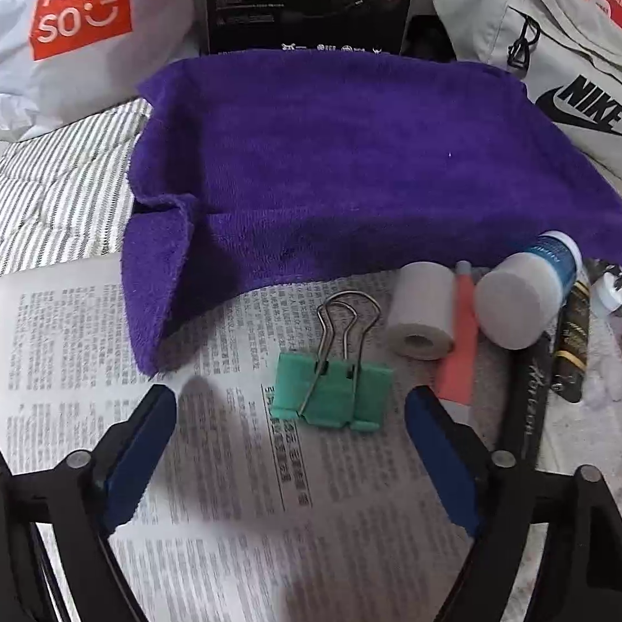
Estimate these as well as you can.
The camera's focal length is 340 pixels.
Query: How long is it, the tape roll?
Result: Approximately 4.0 centimeters.
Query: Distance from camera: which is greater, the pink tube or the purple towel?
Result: The purple towel.
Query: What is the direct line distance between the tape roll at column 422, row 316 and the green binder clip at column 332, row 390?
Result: Approximately 4.2 centimeters.
